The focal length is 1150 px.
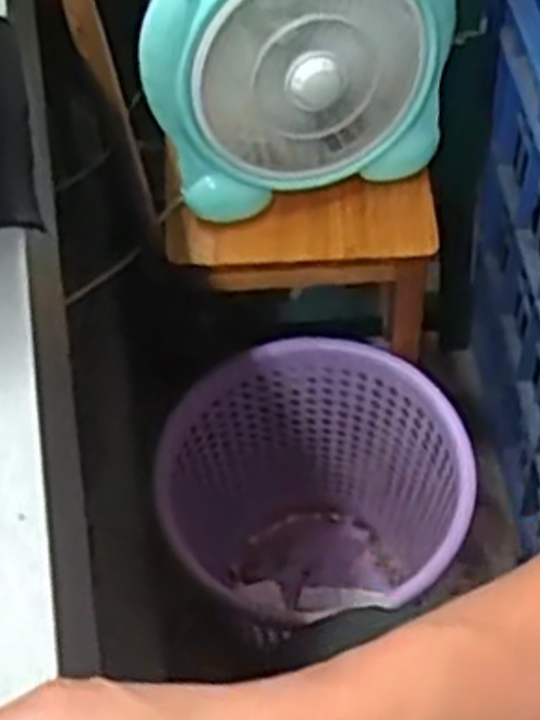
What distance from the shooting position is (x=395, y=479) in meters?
1.187

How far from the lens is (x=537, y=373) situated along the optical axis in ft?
3.671

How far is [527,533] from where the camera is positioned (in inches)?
49.06

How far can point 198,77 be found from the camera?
84.2 centimetres

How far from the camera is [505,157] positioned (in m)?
1.132

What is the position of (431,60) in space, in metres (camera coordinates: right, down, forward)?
(0.124, -0.230, 0.888)

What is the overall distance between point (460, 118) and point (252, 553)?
503 mm

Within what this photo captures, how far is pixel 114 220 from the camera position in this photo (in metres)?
1.100

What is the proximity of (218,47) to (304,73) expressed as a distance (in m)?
0.076

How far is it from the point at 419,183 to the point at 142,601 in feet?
1.520

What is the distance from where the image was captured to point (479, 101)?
1.105m

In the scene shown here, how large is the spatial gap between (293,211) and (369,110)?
100 mm

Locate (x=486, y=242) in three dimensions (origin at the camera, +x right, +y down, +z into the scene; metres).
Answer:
(0.236, -0.127, 1.250)

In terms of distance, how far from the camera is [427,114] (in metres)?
0.921

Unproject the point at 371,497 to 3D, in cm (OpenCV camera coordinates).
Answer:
(10.8, 14.7, 122.4)

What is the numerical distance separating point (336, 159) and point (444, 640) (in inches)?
25.65

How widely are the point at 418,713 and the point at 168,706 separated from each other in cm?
7.1

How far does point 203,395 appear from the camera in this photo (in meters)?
1.040
